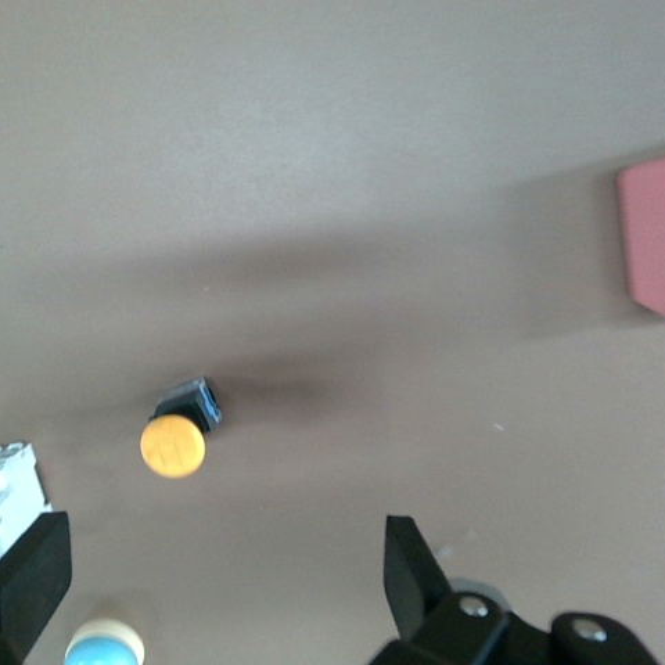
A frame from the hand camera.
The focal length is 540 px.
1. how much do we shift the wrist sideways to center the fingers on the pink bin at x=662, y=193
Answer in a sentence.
The left/right gap between the gripper fingers and the pink bin measures 24.1 cm right.
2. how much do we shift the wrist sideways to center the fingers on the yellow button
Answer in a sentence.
The left/right gap between the gripper fingers and the yellow button measures 4.4 cm left.
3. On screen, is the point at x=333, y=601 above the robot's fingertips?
No.
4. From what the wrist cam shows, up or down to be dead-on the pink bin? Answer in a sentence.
In the wrist camera frame, the gripper points at the pink bin by going up.
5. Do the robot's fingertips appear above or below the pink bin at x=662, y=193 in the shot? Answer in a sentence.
In the shot, the robot's fingertips are below the pink bin at x=662, y=193.
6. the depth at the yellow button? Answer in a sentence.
The estimated depth of the yellow button from the camera is 31.8 cm.
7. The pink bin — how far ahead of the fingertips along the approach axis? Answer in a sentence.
The axial distance from the jaws to the pink bin is 15.8 cm.
